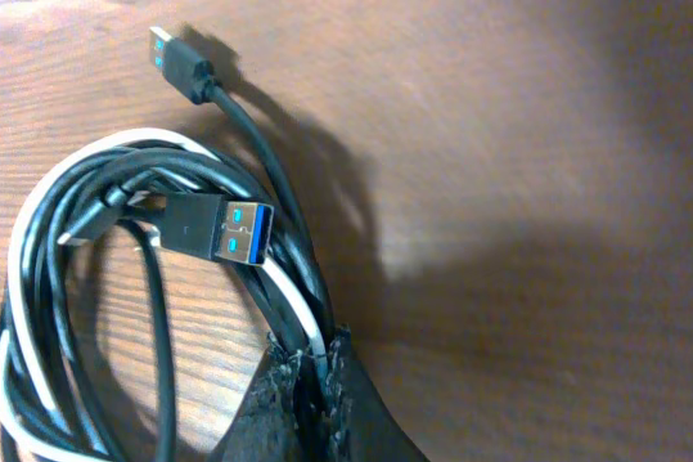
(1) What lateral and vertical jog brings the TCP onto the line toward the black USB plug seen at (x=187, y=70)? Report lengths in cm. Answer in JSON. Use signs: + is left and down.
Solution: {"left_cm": 3.3, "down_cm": -6.3}
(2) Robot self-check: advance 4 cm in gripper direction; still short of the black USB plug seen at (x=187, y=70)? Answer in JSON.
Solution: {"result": true}
